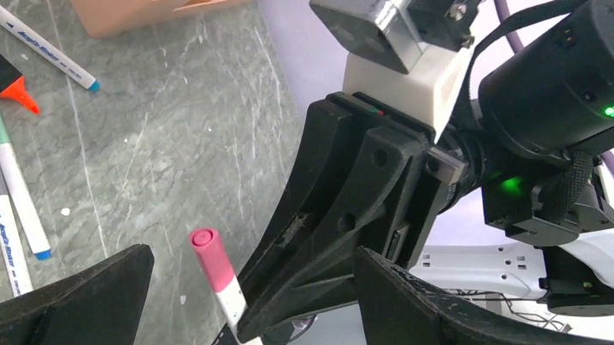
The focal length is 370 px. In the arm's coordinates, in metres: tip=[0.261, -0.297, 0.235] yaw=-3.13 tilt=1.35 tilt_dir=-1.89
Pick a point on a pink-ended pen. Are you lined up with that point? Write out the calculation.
Pink-ended pen: pixel (207, 244)
Spot straight below the gripper: (11, 279)
Gap right in the picture ~ -0.010 m (measured parallel to the ground, though from here the point appears right of the landing spot)
Gap up in the picture ~ 0.003 m
Picture right, in the arm's axes = (cos(yaw), sin(yaw)) = (cos(-3.13), sin(-3.13)) = (-1.000, -0.012)
Picture up, in the arm's axes = (-sin(yaw), cos(yaw)) = (0.012, -1.000)
Move = gap right * picture right + gap up * picture up = -0.010 * (-1.000, -0.012) + 0.003 * (0.012, -1.000) = (0.010, -0.003) m
Goal = tip + move = (0.261, -0.297) + (0.010, -0.003) = (0.271, -0.300) m
Length of the move = sqrt(0.010**2 + (-0.003)**2) = 0.010 m
Lined up (within 0.02 m)? 0.010 < 0.02, so yes
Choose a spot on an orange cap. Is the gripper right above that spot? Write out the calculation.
Orange cap: pixel (14, 92)
Spot straight below the gripper: (11, 279)
Gap right in the picture ~ -0.028 m
Gap up in the picture ~ 0.137 m
Picture right, in the arm's axes = (cos(yaw), sin(yaw)) = (cos(-3.13), sin(-3.13)) = (-1.000, -0.012)
Picture up, in the arm's axes = (-sin(yaw), cos(yaw)) = (0.012, -1.000)
Move = gap right * picture right + gap up * picture up = -0.028 * (-1.000, -0.012) + 0.137 * (0.012, -1.000) = (0.030, -0.137) m
Goal = tip + move = (0.261, -0.297) + (0.030, -0.137) = (0.291, -0.434) m
Length of the move = sqrt(0.030**2 + (-0.137)**2) = 0.140 m
Lined up (within 0.02 m)? 0.140 >= 0.02, so no
